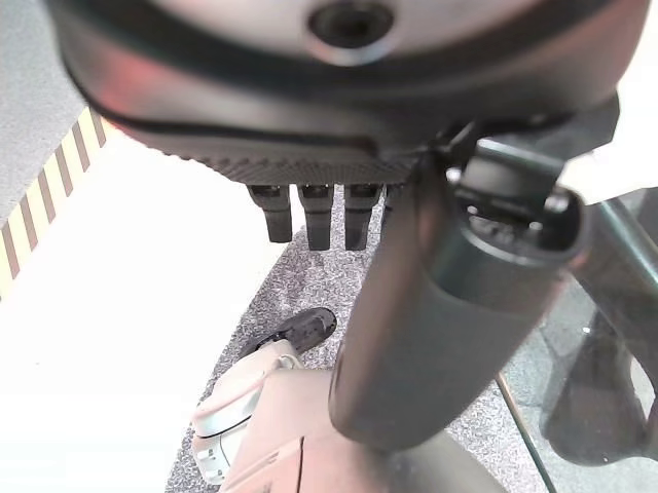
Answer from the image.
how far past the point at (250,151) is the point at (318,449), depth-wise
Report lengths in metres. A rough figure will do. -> 0.05 m
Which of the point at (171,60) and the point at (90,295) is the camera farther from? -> the point at (90,295)
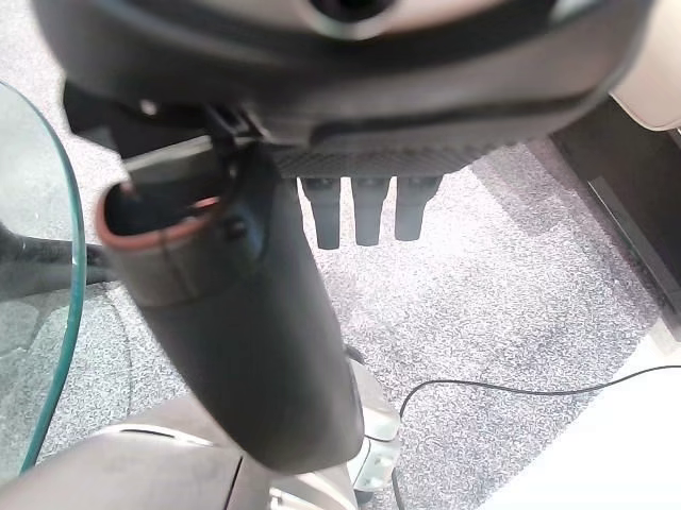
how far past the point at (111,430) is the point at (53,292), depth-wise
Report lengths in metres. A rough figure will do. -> 0.47 m
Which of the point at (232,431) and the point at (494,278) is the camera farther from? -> the point at (494,278)
